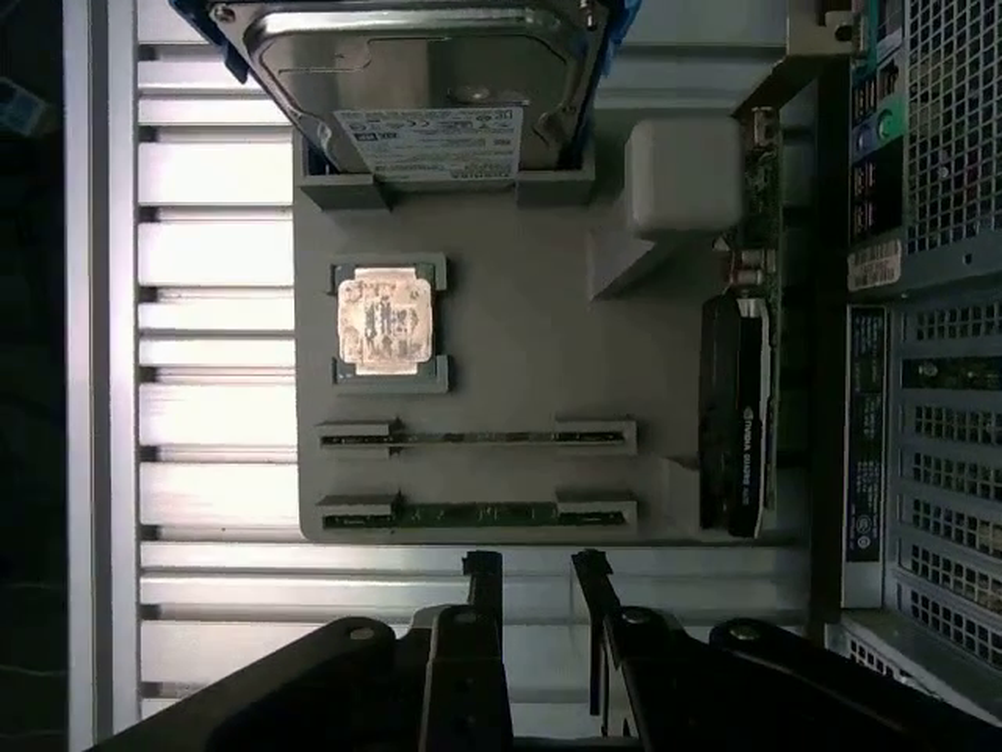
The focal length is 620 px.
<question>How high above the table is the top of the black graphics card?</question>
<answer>6.8 cm</answer>
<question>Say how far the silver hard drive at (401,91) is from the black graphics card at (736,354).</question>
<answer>14.5 cm</answer>
